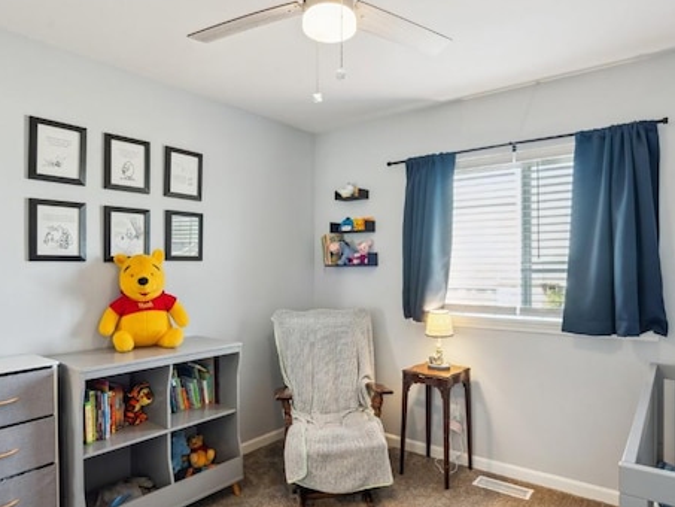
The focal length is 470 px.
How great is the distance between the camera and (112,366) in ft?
7.39

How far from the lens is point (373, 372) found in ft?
10.7

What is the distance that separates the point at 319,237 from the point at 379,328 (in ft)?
3.13

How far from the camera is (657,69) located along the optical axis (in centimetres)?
242

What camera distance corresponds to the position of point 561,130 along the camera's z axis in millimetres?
2755

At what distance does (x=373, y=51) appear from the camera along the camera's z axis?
2468 millimetres

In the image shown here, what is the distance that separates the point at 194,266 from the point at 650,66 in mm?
2911

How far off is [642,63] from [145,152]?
2860 millimetres

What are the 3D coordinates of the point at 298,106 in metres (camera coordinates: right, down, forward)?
(-0.26, -1.03, 3.36)

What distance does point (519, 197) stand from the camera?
2944mm

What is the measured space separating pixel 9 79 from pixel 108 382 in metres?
1.57

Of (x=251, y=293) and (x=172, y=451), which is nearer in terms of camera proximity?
(x=172, y=451)

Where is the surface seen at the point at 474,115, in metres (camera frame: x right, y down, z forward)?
(0.92, -0.92, 3.11)

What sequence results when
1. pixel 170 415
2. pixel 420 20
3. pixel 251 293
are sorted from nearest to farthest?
pixel 420 20 < pixel 170 415 < pixel 251 293

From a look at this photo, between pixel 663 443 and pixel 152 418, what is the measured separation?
8.93 feet

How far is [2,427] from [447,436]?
2.23 meters

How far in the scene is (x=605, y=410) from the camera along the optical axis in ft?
8.39

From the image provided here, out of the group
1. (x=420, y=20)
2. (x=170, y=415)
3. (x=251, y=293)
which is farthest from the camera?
(x=251, y=293)

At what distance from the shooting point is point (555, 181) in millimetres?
2812

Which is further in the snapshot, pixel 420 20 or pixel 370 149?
pixel 370 149

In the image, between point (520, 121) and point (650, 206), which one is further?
point (520, 121)

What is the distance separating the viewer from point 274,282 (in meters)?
3.68

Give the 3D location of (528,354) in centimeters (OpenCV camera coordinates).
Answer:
(119, 63, 284)
